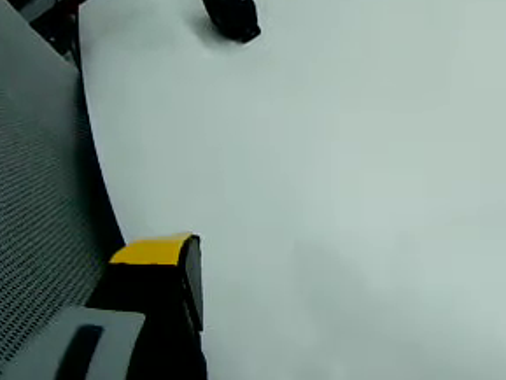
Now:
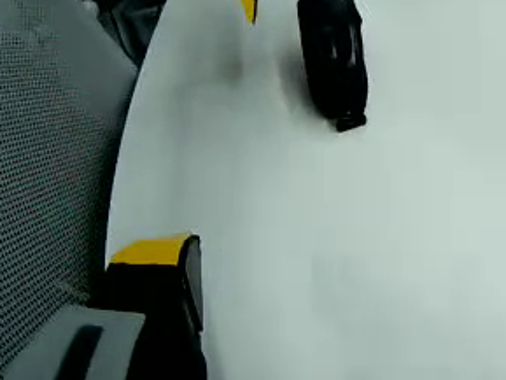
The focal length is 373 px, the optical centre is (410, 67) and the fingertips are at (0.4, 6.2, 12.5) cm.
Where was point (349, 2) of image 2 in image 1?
out of view
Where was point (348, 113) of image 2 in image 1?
[249, 39]
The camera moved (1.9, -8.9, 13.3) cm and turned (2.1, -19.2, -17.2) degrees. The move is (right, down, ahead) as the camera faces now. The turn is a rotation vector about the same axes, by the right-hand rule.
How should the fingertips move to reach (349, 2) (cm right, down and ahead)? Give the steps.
Same point in image 1: out of view, so can't triangulate
Depth ≈ 26.6 cm
Right of the camera ≈ -4.5 cm
Down from the camera ≈ -4.8 cm
Offset = (right, down, depth) − fingertips = (-4.5, -4.8, 26.6) − (0.4, 6.2, 12.5) = (-4.9, -11.0, 14.1) cm
Between the fingers? no
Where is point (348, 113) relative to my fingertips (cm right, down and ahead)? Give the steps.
Same point in image 1: (249, 39)
Lens distortion: too large to triangulate
Depth ≈ 27.5 cm
Right of the camera = (x − centre x) × depth / focal length = (348 − 410) × 27.5 / 373 = -4.6 cm
Down from the camera = (y − centre y) × depth / focal length = (113 − 67) × 27.5 / 373 = 3.4 cm
Offset = (right, down, depth) − fingertips = (-4.6, 3.4, 27.5) − (0.4, 6.2, 12.5) = (-5.0, -2.8, 15.0) cm
Between the fingers? no
